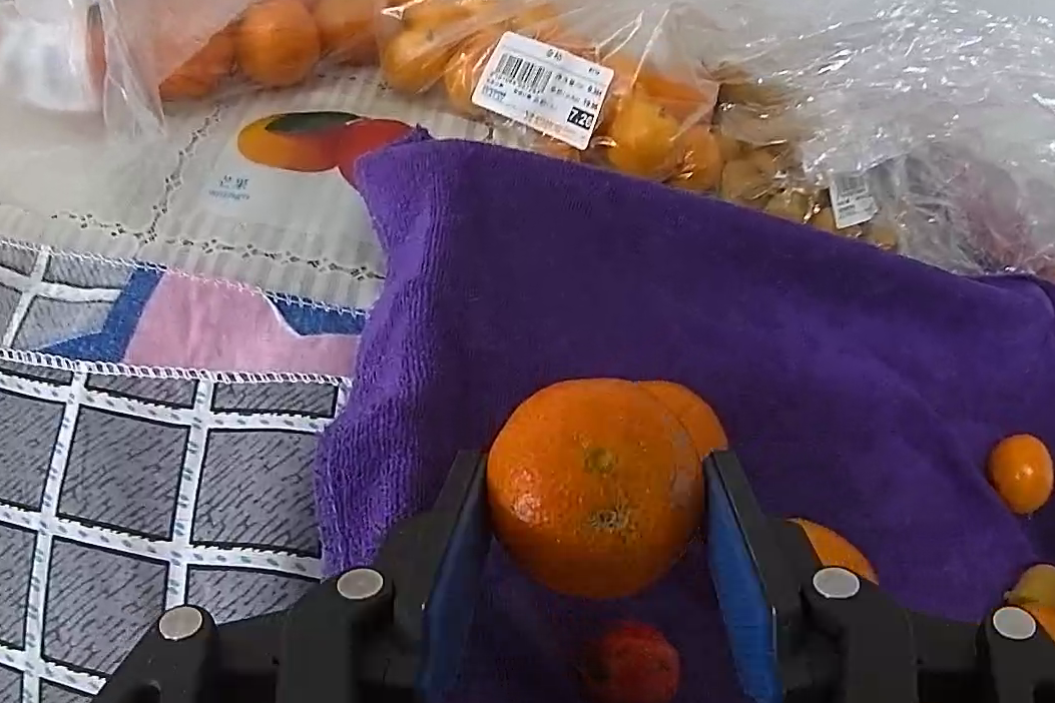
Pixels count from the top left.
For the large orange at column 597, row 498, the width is 0.038 m.
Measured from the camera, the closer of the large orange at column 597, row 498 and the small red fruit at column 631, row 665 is the large orange.
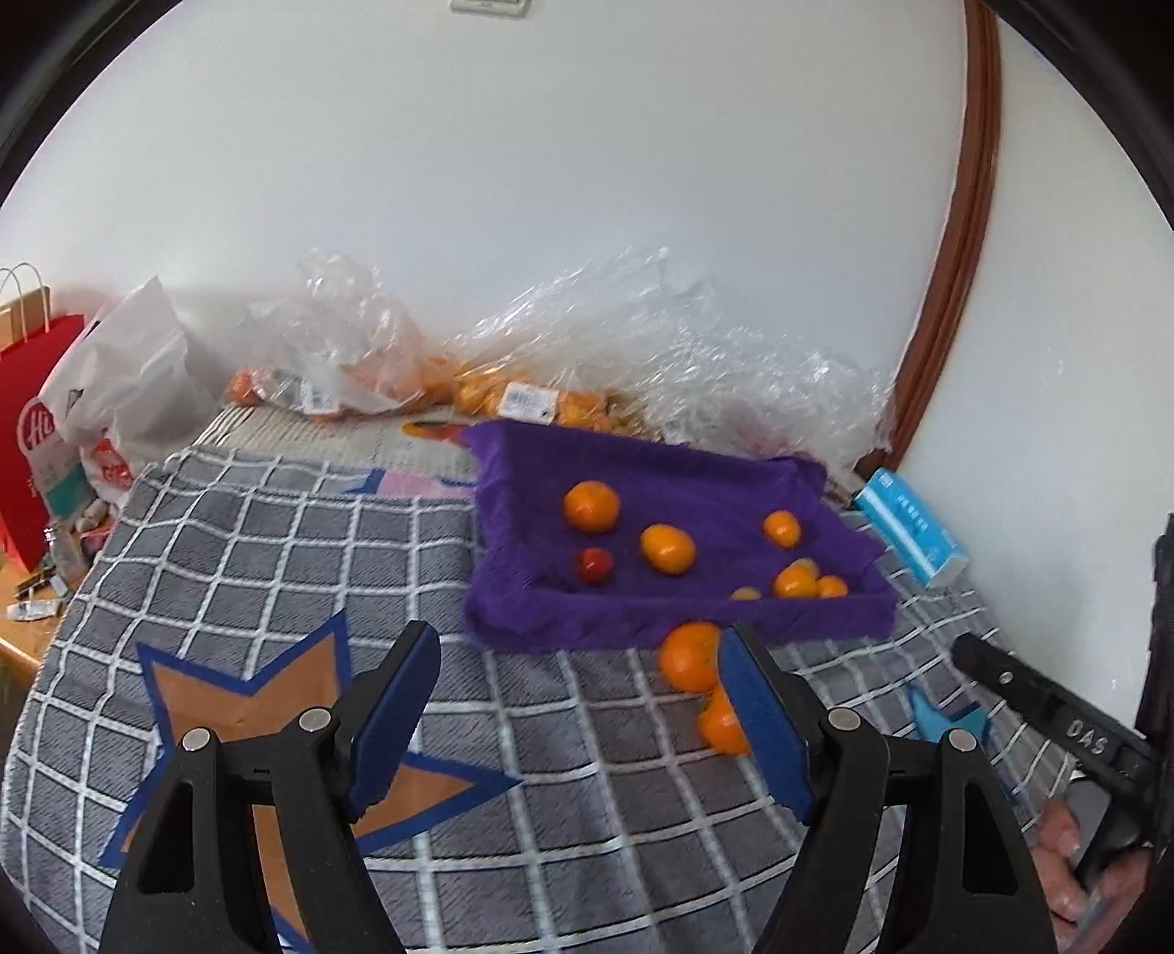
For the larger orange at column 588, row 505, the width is 0.040 m.
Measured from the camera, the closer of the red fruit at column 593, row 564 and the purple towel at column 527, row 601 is the purple towel.
